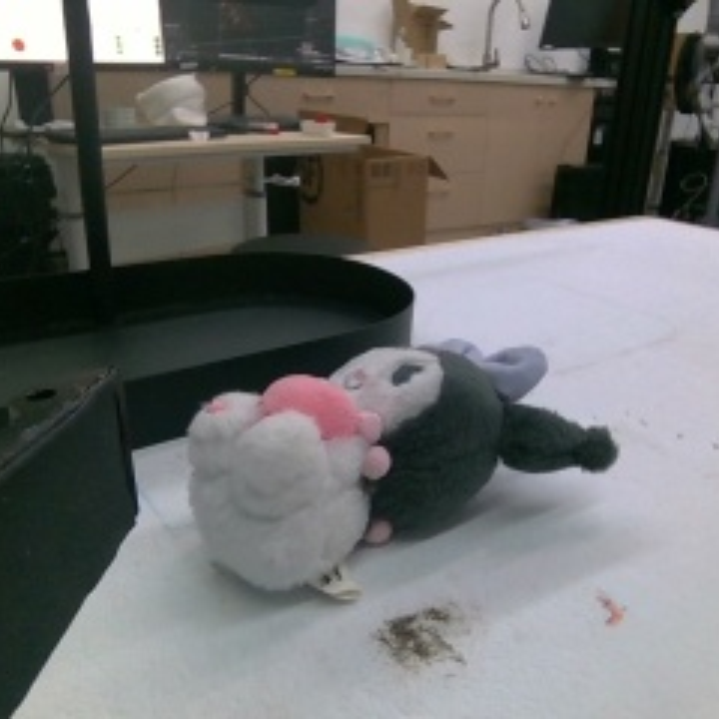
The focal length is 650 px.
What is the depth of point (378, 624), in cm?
17.4
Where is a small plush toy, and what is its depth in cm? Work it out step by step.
Location: (283, 453)
Endpoints: (191, 507), (389, 458)
Size in pixels = sqrt((389 - 191)^2 + (507 - 458)^2) = 204 px
Real size ≈ 5.6 cm
Depth = focal length * real size / size in pixels = 650 * 5.6 / 204 = 17.8 cm
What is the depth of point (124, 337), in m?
0.357
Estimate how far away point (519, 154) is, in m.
3.210
